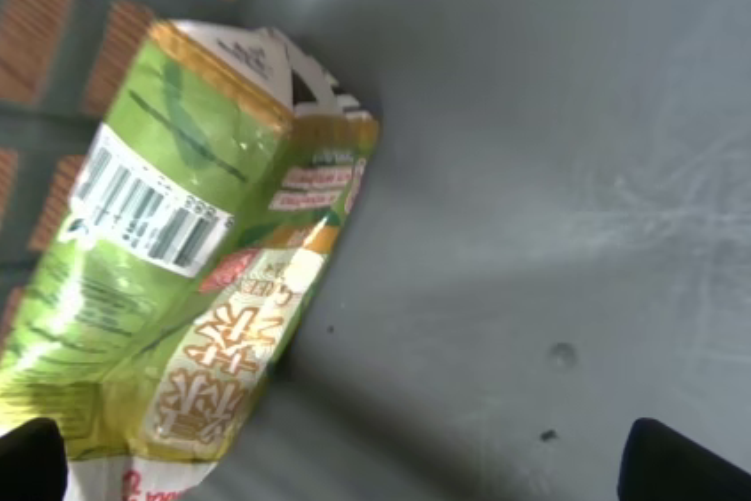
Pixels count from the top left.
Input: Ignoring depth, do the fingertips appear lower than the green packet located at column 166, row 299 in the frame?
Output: yes
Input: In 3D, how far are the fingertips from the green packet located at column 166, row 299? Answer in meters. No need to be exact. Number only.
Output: 0.06
